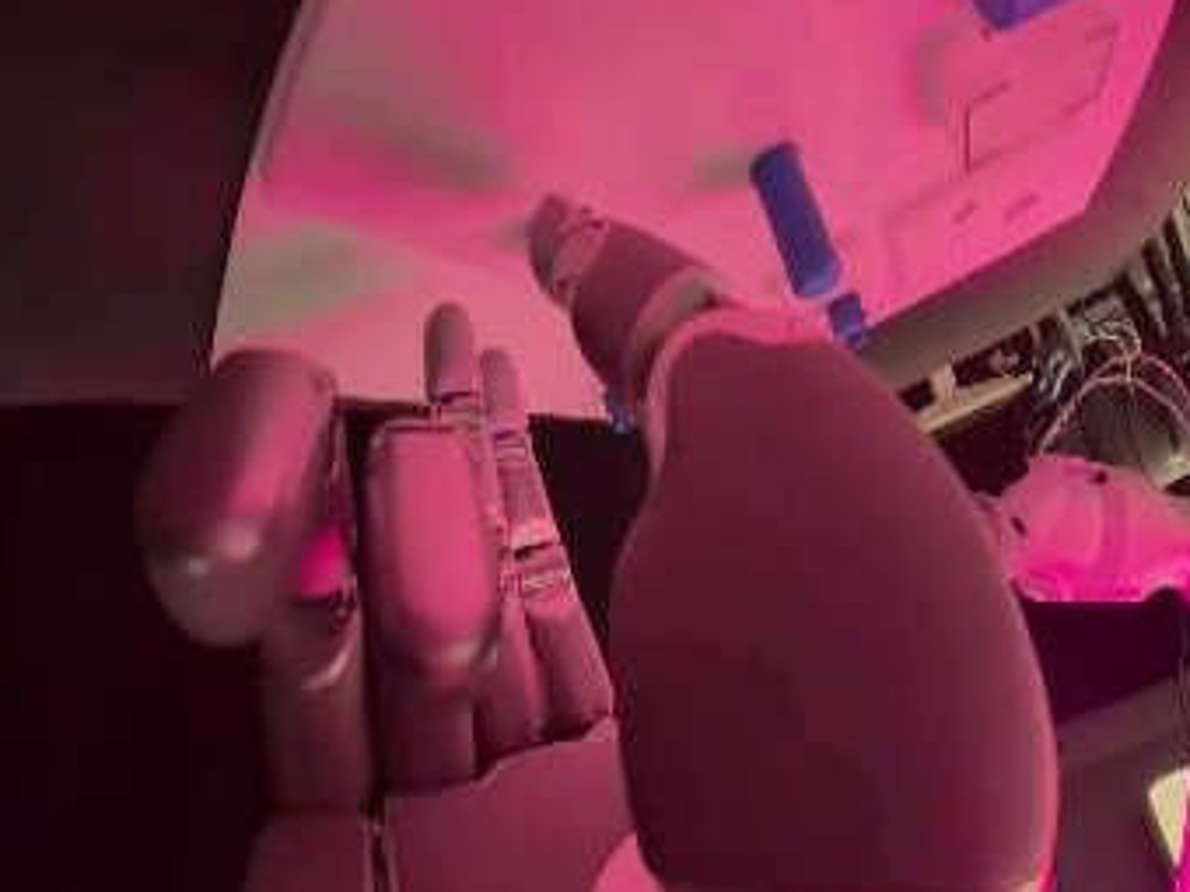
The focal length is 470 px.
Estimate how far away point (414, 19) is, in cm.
6.9
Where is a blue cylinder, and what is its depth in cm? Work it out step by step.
Location: (796, 225)
Opposite edges: (769, 148), (821, 293)
Span in the image = √((821 - 769)² + (293 - 148)²) = 154 px
Real span ≈ 4.1 cm
Depth = focal length · real span / span in the image = 470 · 4.1 / 154 = 12.5 cm
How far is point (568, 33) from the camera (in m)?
0.08
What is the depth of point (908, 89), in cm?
12.5
